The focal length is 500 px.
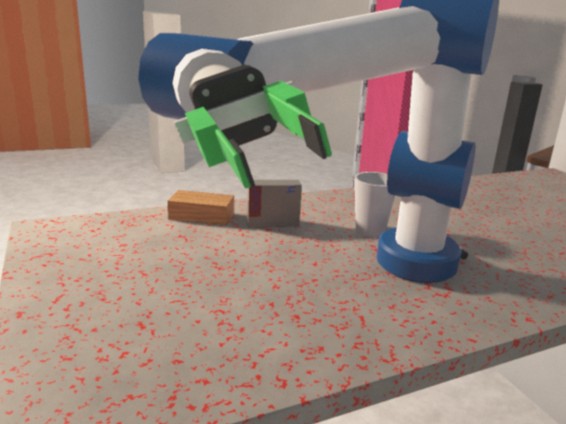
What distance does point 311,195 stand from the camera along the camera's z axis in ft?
3.127

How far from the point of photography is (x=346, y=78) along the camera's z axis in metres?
0.528

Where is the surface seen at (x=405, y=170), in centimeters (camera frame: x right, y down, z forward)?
(15.6, -5.3, 62.9)

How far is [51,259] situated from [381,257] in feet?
1.444

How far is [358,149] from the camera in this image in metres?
2.868

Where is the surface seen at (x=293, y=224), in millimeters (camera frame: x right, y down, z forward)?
(18, 21, 811)

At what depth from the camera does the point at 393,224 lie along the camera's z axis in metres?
0.841

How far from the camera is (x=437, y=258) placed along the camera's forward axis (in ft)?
2.137

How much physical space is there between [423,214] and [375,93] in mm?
1647

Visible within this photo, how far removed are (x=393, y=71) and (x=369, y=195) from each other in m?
0.251

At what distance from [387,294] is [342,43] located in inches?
12.22

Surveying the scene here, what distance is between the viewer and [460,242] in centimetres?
78.3

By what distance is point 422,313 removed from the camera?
1.940ft

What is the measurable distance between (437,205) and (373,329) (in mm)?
190

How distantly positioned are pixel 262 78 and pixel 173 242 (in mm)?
426

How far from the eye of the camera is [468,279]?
67.3cm

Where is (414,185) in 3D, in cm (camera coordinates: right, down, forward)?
(16.9, -3.4, 63.1)

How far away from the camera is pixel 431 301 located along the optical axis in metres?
0.617
